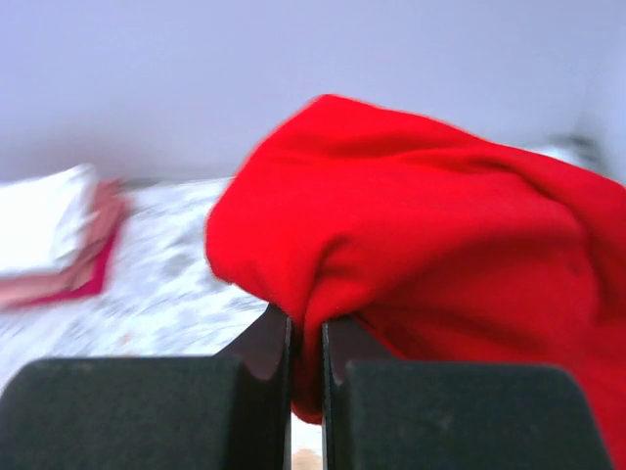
What's the distance between the surface at column 408, row 53 and the surface at column 526, row 290 in cm? 45.9 cm
Less than 20 cm between the lens and the surface at column 408, row 53? nope
Estimate how far from the lens the surface at column 526, row 290 is. Give it in cm. 13.7 cm
which is nearer, the surface at column 23, row 133 or the surface at column 256, row 71 the surface at column 256, row 71
Compute the depth of the surface at column 143, row 255 in camera coordinates. Give it in cm. 72.6 cm
How far off is the surface at column 287, row 324 from the surface at column 23, row 133 in cm? 96.8 cm
Depth estimate for the surface at column 287, row 324, please. Give it in cm. 9.8 cm
